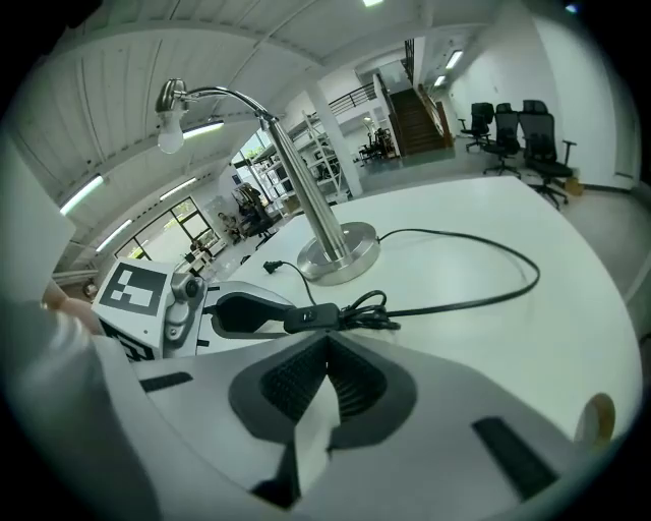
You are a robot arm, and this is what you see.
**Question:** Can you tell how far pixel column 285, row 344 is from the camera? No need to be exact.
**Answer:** 8 cm

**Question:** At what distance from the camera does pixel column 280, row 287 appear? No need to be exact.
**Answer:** 28 cm

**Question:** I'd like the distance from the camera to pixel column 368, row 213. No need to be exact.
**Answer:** 38 cm

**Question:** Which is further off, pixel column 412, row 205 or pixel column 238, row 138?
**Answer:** pixel column 238, row 138

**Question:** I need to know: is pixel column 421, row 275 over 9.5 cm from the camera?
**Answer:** yes

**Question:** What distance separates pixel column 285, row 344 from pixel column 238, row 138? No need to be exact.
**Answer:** 543 cm

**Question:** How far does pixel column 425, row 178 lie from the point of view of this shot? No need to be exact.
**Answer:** 249 cm

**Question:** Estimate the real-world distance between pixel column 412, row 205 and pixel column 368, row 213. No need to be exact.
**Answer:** 11 cm

